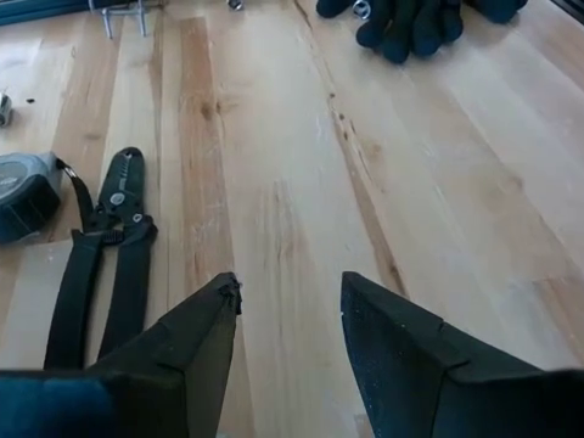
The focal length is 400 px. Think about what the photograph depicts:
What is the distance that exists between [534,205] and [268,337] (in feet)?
0.566

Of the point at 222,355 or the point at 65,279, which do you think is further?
the point at 65,279

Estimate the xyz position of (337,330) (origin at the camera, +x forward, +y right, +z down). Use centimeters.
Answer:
(19.7, 2.2, 5.5)

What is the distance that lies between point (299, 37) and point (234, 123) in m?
0.129

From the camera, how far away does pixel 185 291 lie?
21.2cm

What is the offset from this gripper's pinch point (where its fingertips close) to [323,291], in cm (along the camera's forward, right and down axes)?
(10.1, 1.6, 1.8)

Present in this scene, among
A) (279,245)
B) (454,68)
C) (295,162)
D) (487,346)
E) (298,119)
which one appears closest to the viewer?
(487,346)

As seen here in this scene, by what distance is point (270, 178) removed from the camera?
0.260m

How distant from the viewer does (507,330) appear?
0.642 feet

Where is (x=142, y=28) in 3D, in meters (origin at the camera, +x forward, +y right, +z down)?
(0.386, -0.151, -0.193)

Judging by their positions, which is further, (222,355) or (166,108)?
(166,108)

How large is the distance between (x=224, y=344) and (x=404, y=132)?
0.234m

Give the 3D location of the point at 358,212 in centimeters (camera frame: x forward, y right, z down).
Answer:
(24.1, 3.9, -0.4)

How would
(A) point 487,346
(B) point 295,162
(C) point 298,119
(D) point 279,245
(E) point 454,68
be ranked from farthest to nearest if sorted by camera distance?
(E) point 454,68
(C) point 298,119
(B) point 295,162
(D) point 279,245
(A) point 487,346

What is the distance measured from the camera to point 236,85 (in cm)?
32.4

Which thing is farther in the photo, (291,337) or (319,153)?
(319,153)

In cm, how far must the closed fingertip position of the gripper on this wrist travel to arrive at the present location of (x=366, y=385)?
3.2

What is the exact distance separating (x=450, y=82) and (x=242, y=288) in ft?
0.754

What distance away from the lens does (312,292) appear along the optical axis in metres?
0.210

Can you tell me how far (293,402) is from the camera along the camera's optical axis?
6.98 inches

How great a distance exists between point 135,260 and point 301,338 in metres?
0.101

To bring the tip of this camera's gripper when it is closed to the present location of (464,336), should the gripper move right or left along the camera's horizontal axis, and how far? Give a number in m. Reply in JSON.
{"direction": "right", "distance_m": 0.030}

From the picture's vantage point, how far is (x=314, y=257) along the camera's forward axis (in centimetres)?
22.3

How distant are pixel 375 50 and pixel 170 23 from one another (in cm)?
21.0

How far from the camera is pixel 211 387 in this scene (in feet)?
0.239

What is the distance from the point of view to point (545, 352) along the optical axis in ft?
0.621

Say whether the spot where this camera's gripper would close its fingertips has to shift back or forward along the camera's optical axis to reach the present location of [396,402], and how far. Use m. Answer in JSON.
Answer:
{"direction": "back", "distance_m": 0.034}
